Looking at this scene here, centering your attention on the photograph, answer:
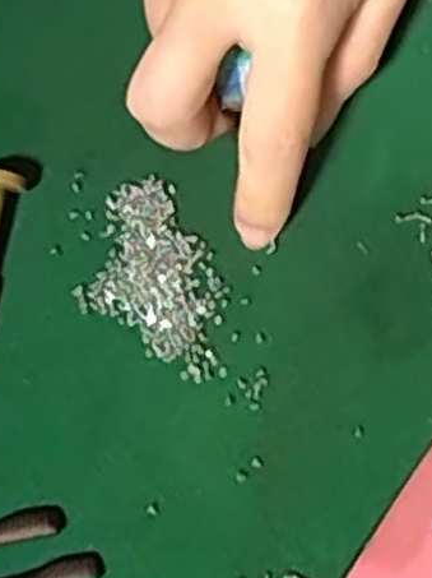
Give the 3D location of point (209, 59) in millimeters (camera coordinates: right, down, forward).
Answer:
(-2, -58, 228)

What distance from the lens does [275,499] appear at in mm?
255

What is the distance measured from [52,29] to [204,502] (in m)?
0.15

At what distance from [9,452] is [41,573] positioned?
3.4 centimetres

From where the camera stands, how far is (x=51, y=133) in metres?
0.28

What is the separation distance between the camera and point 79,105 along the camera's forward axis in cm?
28.4

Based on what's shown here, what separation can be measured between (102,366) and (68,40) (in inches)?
4.09

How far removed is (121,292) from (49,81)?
0.240 feet

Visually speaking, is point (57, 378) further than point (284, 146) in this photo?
Yes

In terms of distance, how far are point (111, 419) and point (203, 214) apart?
6.4 centimetres

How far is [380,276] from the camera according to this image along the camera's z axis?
0.861ft

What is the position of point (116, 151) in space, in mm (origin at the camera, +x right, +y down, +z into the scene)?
(-30, -42, 277)

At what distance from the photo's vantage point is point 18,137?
0.933 ft

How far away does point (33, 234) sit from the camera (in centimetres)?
27.6

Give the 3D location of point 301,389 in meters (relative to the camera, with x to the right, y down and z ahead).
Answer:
(0.024, 0.028, 0.260)

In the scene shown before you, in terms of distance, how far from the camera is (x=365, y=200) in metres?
0.27

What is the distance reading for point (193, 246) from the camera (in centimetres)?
26.9

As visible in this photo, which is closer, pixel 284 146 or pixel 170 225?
pixel 284 146

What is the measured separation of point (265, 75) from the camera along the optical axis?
0.737 ft

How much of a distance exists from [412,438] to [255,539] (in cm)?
5.0
